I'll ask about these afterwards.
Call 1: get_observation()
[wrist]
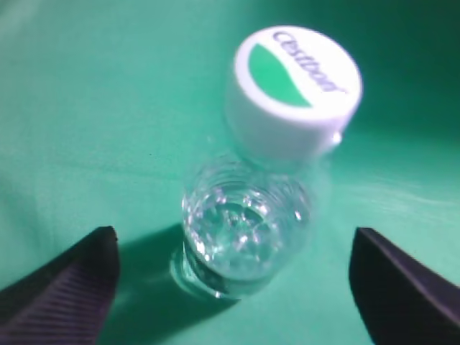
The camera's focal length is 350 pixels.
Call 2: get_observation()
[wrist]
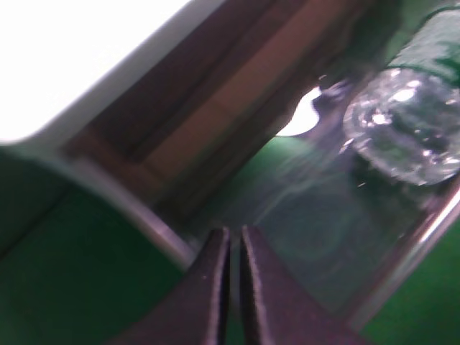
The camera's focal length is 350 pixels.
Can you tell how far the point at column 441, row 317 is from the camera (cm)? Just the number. 31.0
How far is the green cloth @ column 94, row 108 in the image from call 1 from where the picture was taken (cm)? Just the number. 27.6
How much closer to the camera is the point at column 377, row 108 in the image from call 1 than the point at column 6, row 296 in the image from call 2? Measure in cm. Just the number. 12.8
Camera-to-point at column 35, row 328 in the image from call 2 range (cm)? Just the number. 39.6
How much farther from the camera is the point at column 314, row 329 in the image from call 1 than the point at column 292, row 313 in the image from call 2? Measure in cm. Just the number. 13.6
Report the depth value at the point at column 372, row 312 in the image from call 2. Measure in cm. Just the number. 32.2
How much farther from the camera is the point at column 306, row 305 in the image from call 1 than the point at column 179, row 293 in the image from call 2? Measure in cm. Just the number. 13.5
